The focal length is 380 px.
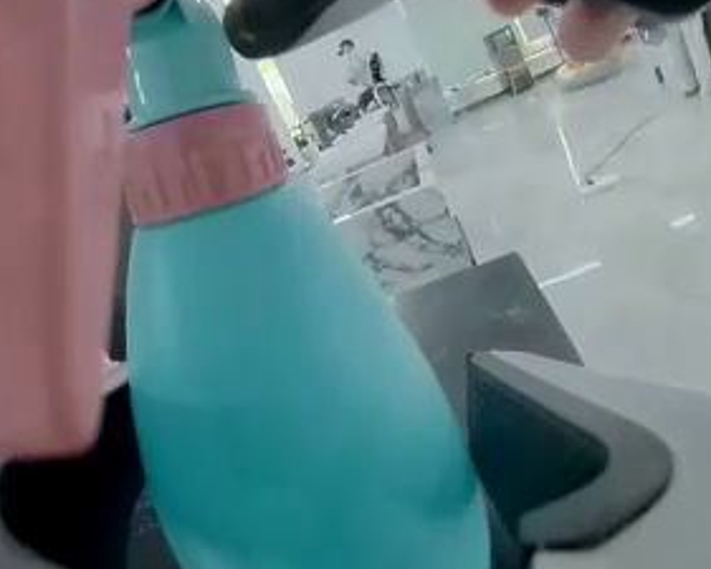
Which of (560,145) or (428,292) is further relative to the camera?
(560,145)

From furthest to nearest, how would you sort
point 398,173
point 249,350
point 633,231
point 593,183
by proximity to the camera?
1. point 593,183
2. point 633,231
3. point 398,173
4. point 249,350

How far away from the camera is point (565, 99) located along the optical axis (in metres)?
3.689

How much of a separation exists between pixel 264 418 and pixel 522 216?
8.057 ft

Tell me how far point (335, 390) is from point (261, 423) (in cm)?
2.1

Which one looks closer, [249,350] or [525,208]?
[249,350]

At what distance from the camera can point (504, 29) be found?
452.6 centimetres

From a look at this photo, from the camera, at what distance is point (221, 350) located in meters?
0.098

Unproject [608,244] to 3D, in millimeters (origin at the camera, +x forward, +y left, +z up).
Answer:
(1702, -1210, 136)

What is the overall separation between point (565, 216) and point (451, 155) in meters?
2.127

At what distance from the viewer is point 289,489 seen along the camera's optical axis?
101mm

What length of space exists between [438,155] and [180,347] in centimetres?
442.6

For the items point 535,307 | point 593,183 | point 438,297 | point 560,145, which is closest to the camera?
point 535,307

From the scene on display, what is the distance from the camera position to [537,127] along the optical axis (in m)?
3.371

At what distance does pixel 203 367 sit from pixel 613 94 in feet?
14.173

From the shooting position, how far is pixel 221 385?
9.9cm

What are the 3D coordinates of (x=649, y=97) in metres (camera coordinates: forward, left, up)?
(2.593, -2.540, 1.390)

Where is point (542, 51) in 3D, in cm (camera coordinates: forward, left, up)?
(467.3, -286.9, 321.2)

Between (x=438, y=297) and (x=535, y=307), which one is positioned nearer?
(x=535, y=307)

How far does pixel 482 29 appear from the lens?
454.0 centimetres

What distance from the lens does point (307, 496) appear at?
0.334 ft

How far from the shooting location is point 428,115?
503.8 cm

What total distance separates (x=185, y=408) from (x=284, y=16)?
0.347 feet
